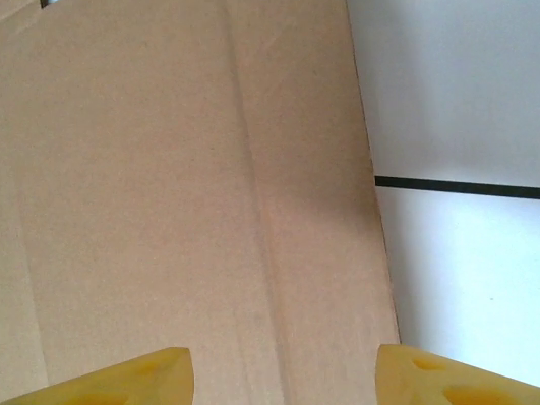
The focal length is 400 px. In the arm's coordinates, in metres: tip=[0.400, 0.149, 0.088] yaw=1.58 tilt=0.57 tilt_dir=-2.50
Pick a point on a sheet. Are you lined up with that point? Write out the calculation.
Sheet: at (479, 102)
Spot straight below the gripper: (348, 300)
Offset right in the picture ≈ 0.049 m
Offset up in the picture ≈ 0.074 m
Picture right, in the arm's axes = (cos(yaw), sin(yaw)) = (cos(1.58), sin(1.58)) = (-0.009, 1.000)
Picture up, in the arm's axes = (-sin(yaw), cos(yaw)) = (-1.000, -0.009)
Move = offset right · picture right + offset up · picture up = 0.049 · (-0.009, 1.000) + 0.074 · (-1.000, -0.009) = (-0.074, 0.048) m
New position = tip + move = (0.400, 0.149) + (-0.074, 0.048) = (0.326, 0.197) m
Distance to move = √((-0.074)² + 0.048²) = 0.088 m
Lined up (within 0.02 m)? 0.088 ≥ 0.02, so no
